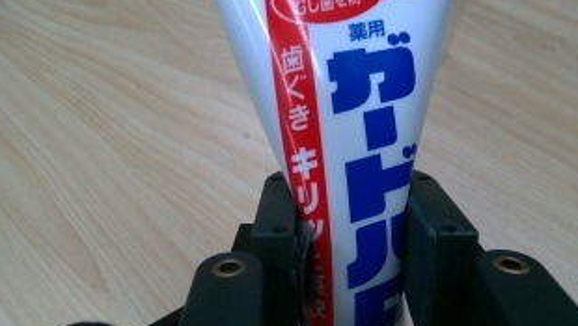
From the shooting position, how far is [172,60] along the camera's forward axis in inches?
11.42

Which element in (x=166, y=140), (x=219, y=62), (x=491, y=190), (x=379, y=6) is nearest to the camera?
(x=379, y=6)

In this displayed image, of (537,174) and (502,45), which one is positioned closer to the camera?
(537,174)

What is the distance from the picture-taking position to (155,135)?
256mm

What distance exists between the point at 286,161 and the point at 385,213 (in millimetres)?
22

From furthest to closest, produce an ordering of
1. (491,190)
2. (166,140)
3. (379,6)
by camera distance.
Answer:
(166,140)
(491,190)
(379,6)

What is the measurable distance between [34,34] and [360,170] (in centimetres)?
33.3

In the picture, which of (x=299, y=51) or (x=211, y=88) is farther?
(x=211, y=88)

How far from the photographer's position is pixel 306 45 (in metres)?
0.071

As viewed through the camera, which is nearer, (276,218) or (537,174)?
(276,218)

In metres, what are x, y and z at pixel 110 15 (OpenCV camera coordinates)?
(-0.136, -0.113, 0.322)

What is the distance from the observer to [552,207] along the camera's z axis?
207 millimetres

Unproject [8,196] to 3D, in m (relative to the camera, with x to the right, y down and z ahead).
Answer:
(-0.161, 0.019, 0.242)

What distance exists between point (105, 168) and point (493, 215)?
0.727 feet

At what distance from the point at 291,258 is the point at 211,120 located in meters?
0.196

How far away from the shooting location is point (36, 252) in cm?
22.2

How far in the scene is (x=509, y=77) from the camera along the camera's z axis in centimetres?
25.6

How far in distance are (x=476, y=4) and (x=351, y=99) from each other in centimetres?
27.7

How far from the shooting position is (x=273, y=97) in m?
0.075

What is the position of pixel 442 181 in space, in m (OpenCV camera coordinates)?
(0.086, 0.010, 0.221)

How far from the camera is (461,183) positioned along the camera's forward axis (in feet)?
0.721

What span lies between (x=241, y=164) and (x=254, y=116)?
3.6cm

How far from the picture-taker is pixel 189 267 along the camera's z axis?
21.0 centimetres
